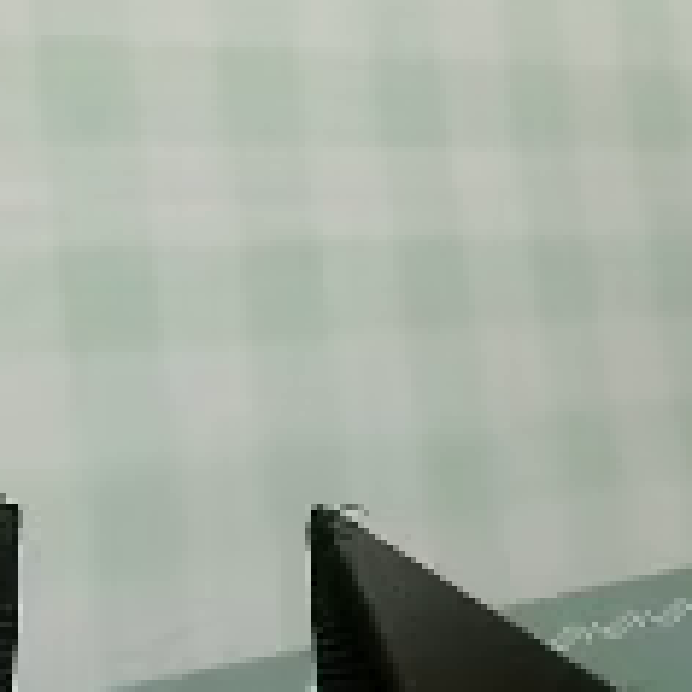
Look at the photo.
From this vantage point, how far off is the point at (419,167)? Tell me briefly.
Looks like 59.7 centimeters.
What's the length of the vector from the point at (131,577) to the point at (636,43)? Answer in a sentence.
It comes to 36.1 centimeters.
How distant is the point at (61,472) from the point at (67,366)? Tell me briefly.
Just about 3.7 centimeters.
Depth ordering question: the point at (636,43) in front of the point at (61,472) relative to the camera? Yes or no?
No.
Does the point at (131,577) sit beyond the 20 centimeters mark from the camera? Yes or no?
Yes.
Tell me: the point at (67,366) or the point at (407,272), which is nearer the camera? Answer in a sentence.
The point at (67,366) is in front.
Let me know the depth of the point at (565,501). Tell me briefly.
Around 62.2 centimeters.
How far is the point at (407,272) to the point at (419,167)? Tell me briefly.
Approximately 4.6 centimeters.
